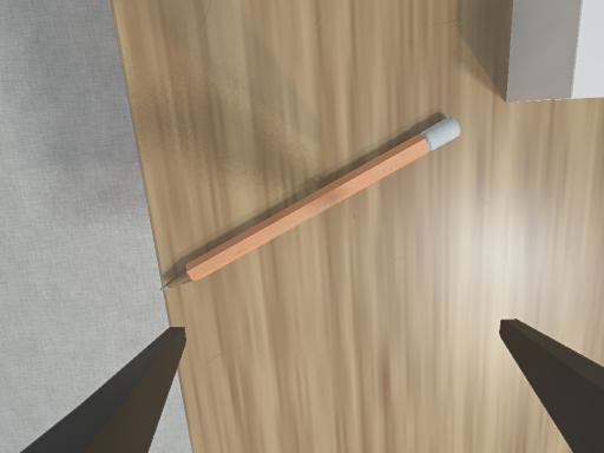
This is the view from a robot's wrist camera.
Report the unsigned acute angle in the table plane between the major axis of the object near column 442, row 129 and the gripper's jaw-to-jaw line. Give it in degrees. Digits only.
28
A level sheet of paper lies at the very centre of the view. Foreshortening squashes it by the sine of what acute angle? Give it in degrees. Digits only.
75
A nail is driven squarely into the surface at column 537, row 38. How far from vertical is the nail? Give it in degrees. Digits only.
90
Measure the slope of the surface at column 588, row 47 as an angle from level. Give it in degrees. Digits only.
0
